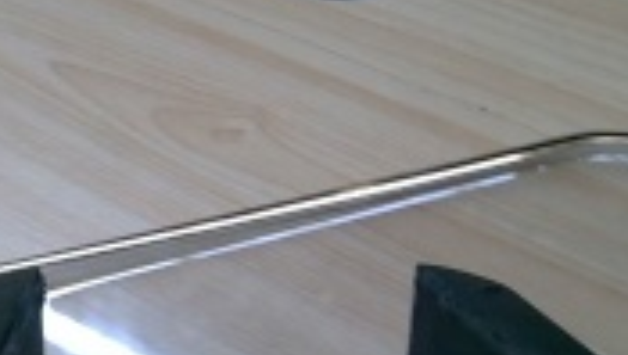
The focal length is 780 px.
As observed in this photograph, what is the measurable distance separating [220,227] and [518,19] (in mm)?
136

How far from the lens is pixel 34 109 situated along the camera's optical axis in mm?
226

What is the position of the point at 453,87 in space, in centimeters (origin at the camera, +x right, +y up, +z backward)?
(4.1, 2.7, -25.6)

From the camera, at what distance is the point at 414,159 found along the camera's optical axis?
23.2 centimetres

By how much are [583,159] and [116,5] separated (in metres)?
0.153

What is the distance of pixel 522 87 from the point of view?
0.260 meters

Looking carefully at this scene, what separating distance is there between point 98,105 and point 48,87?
1.8 centimetres

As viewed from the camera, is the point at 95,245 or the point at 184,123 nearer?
the point at 95,245

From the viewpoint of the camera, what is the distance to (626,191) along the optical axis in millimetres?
235

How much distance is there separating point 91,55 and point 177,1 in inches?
1.55

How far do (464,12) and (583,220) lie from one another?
3.59 inches

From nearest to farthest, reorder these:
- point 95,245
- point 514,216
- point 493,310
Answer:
point 493,310 < point 95,245 < point 514,216

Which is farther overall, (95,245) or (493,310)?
(95,245)

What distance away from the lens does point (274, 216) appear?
8.28 inches

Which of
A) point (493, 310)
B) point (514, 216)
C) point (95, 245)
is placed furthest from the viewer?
point (514, 216)

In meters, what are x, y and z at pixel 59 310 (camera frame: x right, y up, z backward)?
(-0.062, -0.032, -0.181)

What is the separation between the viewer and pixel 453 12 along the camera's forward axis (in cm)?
28.3

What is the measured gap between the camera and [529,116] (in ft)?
0.824

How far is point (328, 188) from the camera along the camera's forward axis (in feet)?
0.724

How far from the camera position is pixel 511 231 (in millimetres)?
219

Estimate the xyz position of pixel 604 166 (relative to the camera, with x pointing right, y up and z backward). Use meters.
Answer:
(0.080, 0.002, -0.241)

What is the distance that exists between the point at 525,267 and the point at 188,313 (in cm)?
8.7

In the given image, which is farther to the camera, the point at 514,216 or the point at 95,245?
the point at 514,216
